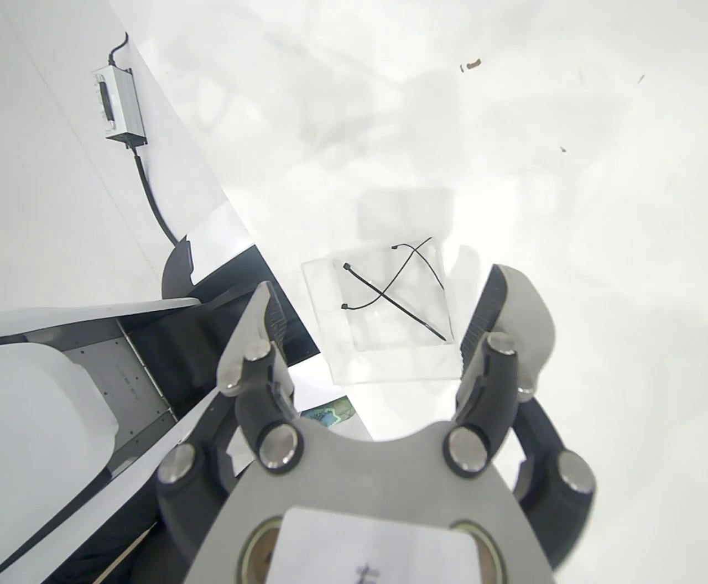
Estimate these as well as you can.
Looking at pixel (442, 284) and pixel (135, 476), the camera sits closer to pixel (442, 284).
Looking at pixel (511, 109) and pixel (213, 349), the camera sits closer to pixel (511, 109).
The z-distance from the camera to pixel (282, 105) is 18.8 cm.
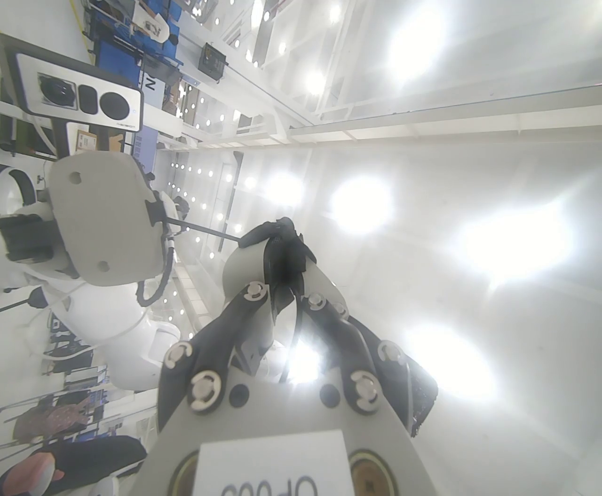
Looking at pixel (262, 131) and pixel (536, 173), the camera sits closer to pixel (536, 173).
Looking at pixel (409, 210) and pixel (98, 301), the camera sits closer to pixel (98, 301).
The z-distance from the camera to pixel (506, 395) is 273.4 cm.
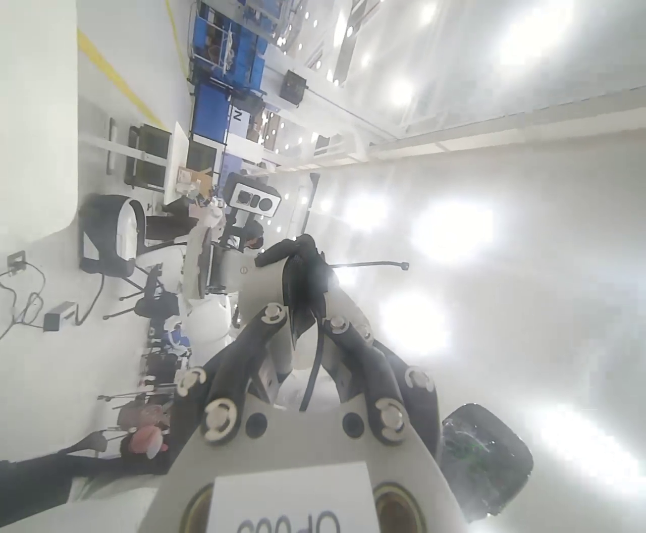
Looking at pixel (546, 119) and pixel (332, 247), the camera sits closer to pixel (546, 119).
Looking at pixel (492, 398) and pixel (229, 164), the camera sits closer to pixel (492, 398).
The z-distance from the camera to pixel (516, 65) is 323.1 cm.
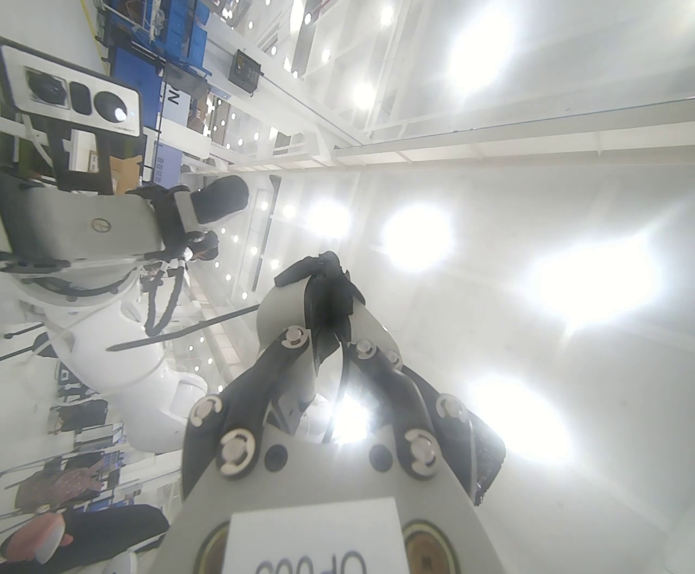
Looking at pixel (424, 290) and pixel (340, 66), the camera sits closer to pixel (424, 290).
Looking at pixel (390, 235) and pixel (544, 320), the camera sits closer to pixel (544, 320).
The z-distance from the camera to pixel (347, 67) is 492.2 cm.
